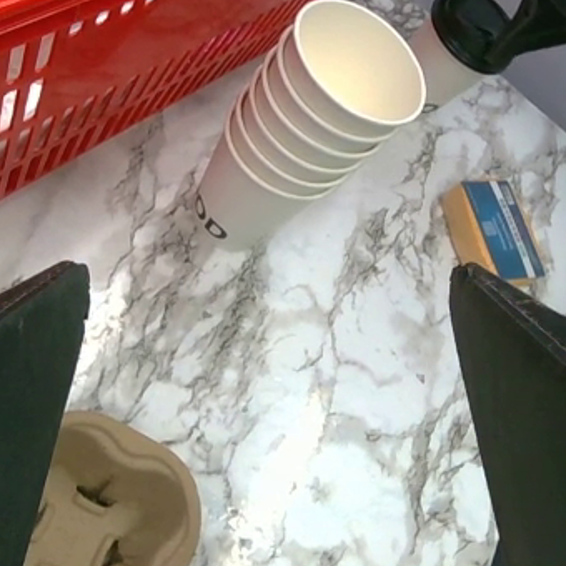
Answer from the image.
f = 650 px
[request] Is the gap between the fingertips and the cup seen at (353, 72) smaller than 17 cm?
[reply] no
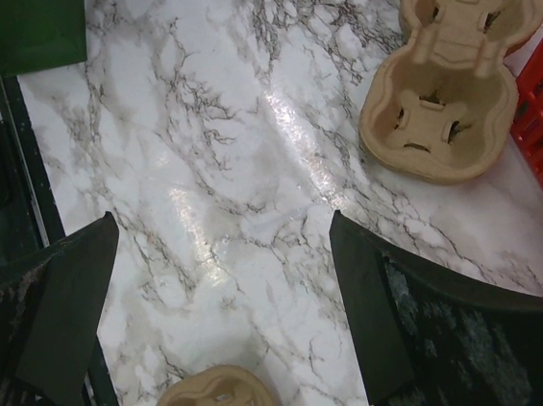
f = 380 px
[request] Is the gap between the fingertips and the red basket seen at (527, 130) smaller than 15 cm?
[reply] no
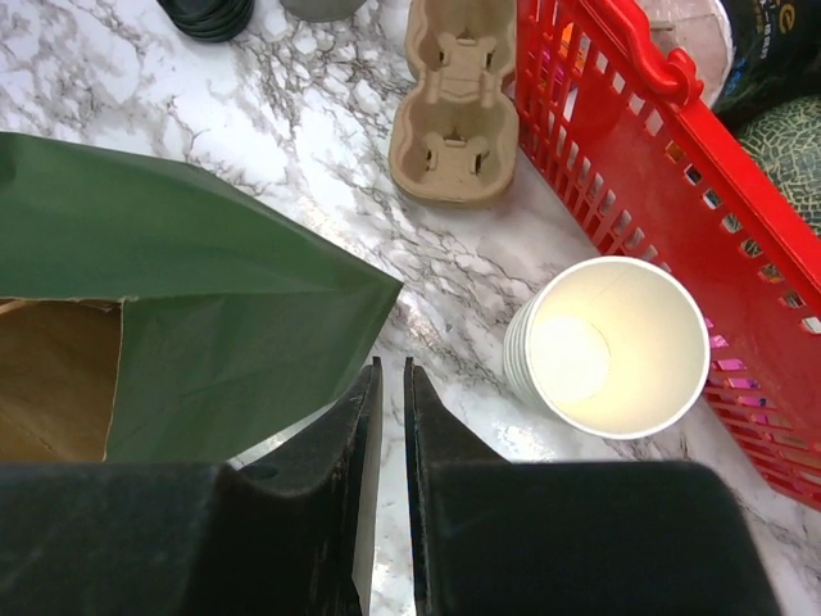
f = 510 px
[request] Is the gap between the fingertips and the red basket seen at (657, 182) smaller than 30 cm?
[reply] yes
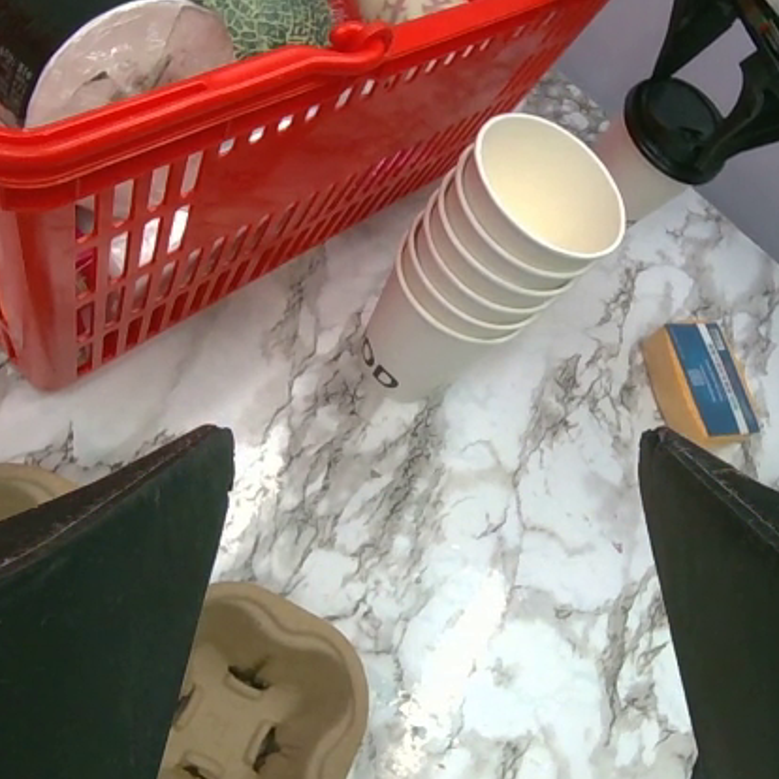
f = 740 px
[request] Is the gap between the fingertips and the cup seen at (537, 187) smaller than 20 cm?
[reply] no
